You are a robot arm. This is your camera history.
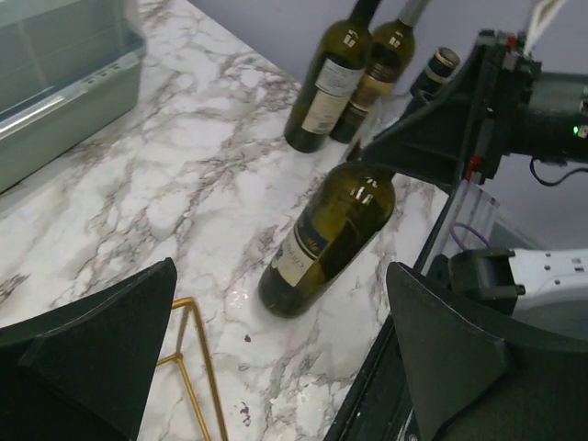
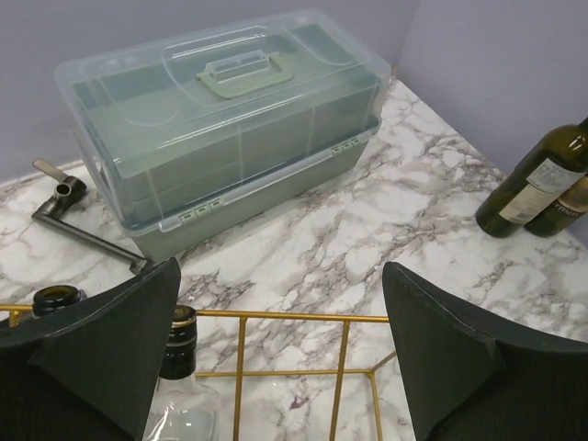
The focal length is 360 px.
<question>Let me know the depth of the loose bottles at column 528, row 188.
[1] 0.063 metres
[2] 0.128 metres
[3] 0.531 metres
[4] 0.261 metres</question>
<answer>3</answer>
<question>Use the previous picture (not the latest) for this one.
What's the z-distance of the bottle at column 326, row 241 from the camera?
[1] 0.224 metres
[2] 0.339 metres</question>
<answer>2</answer>
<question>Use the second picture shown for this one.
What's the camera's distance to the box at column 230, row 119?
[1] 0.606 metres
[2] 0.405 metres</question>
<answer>2</answer>
